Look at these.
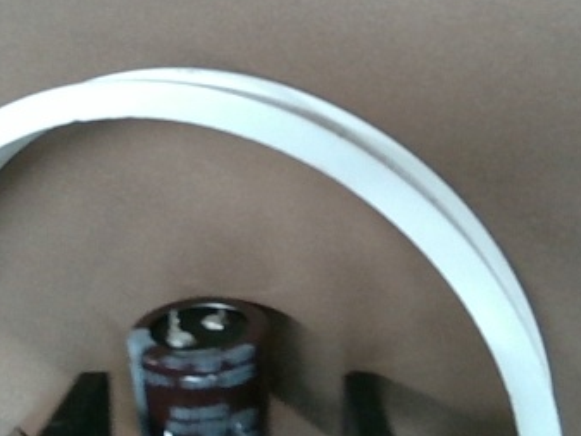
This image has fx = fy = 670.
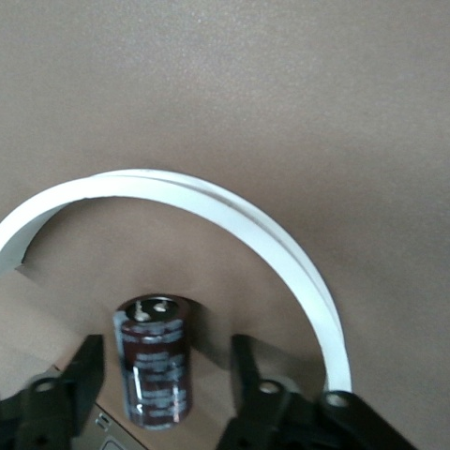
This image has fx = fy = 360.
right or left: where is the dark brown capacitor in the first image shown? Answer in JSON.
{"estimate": "left"}
